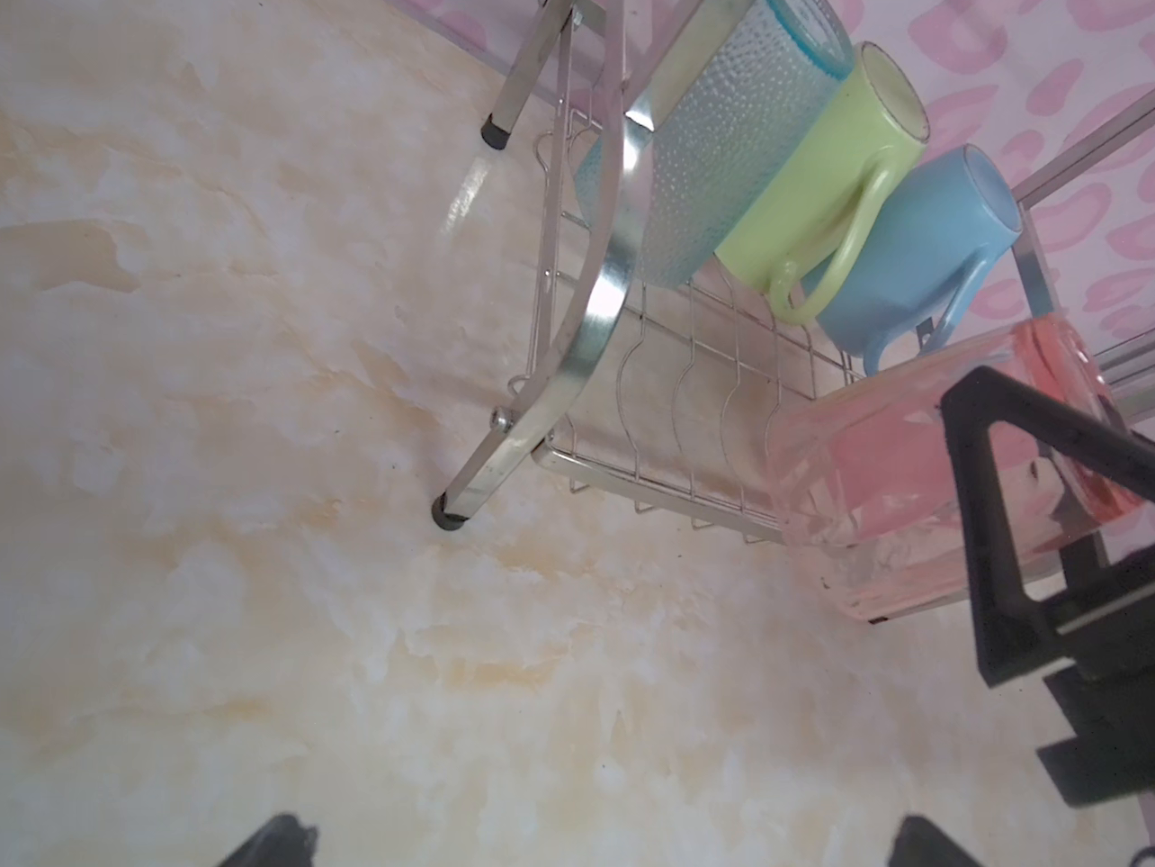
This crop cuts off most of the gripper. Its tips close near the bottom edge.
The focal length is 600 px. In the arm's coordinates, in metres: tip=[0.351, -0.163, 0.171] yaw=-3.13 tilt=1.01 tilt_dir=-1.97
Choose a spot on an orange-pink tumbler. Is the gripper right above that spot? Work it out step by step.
Orange-pink tumbler: pixel (873, 490)
Going straight down, the gripper lands at: (345, 823)
Offset right in the picture ≈ 0.122 m
Offset up in the picture ≈ 0.095 m
Picture right, in the arm's axes = (cos(yaw), sin(yaw)) = (cos(-3.13), sin(-3.13)) = (-1.000, -0.012)
Picture up, in the arm's axes = (-sin(yaw), cos(yaw)) = (0.012, -1.000)
Move = offset right × picture right + offset up × picture up = 0.122 × (-1.000, -0.012) + 0.095 × (0.012, -1.000) = (-0.121, -0.096) m
Goal = tip + move = (0.351, -0.163) + (-0.121, -0.096) = (0.230, -0.259) m
Distance to move = √((-0.121)² + (-0.096)²) = 0.154 m
Lined up (within 0.02 m)? 0.154 ≥ 0.02, so no
